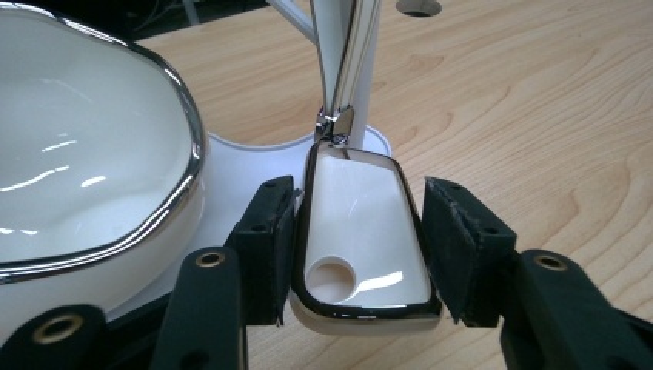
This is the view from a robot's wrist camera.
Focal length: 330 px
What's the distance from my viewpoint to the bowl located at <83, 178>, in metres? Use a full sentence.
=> The bowl located at <83, 178> is at a depth of 0.176 m.
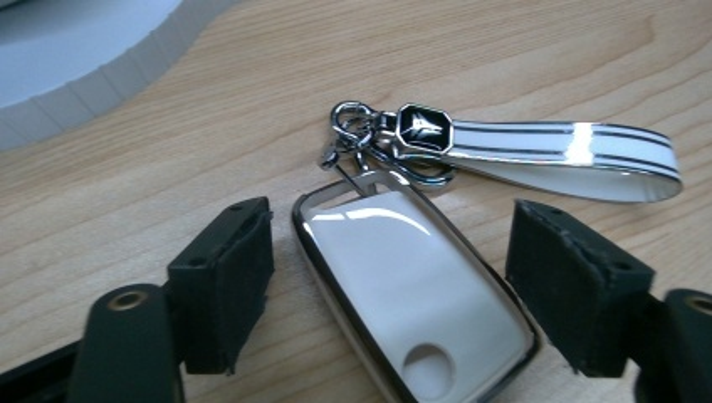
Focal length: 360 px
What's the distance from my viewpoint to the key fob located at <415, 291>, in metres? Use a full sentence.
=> The key fob located at <415, 291> is at a depth of 0.090 m.
